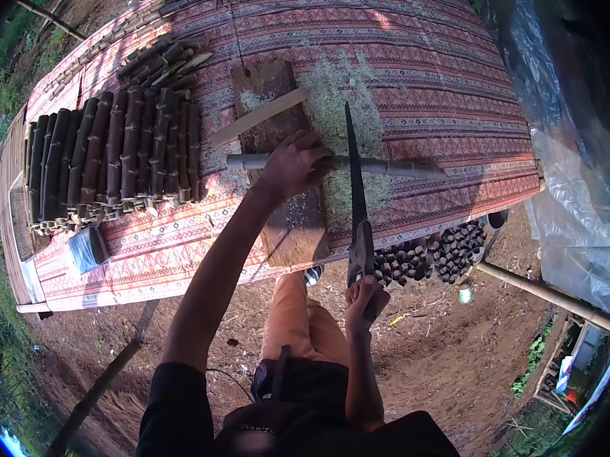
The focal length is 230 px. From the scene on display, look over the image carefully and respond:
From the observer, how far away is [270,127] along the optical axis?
41.2 cm

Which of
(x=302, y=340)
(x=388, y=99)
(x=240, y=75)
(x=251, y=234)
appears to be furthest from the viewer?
(x=302, y=340)

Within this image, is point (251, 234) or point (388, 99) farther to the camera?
point (388, 99)

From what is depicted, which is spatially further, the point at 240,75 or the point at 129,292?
the point at 129,292

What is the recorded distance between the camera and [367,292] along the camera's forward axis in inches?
13.13

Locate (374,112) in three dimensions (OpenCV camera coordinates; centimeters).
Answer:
(15.1, -24.9, 44.5)

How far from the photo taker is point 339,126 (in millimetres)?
437

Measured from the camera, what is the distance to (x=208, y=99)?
1.346 ft

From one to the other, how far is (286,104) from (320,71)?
0.404ft

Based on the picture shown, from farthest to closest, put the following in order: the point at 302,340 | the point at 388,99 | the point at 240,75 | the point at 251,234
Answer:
the point at 302,340
the point at 388,99
the point at 240,75
the point at 251,234

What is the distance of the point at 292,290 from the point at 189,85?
0.652 metres

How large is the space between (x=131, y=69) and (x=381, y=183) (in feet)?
2.157

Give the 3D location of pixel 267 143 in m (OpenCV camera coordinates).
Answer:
(-0.070, -0.161, 0.416)

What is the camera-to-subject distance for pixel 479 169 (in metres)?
0.490

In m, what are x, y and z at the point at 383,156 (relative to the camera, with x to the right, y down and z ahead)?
(0.167, -0.153, 0.462)

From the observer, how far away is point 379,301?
1.134 ft

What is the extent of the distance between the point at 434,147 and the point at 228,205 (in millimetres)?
484

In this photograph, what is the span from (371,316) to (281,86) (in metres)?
0.449

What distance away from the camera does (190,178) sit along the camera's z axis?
1.356 ft

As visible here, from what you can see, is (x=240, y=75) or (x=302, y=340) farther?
(x=302, y=340)

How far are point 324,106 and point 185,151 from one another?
0.291 m

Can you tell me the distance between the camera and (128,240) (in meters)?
0.441

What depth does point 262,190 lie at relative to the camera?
354mm
